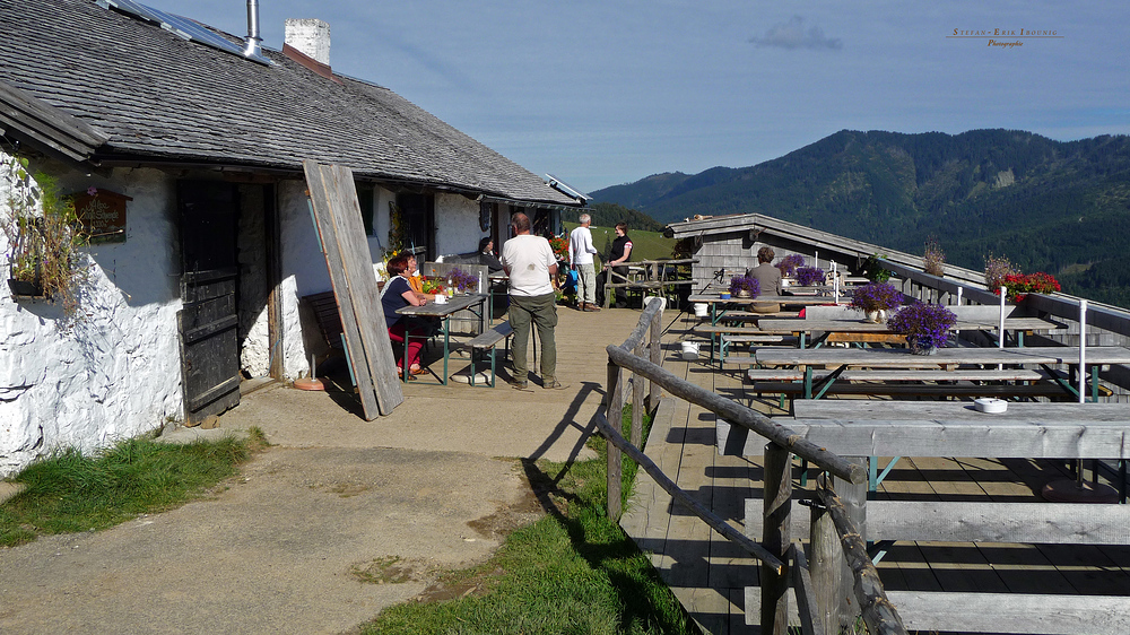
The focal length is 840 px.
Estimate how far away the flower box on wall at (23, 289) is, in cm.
494.5
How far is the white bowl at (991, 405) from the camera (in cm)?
389.3
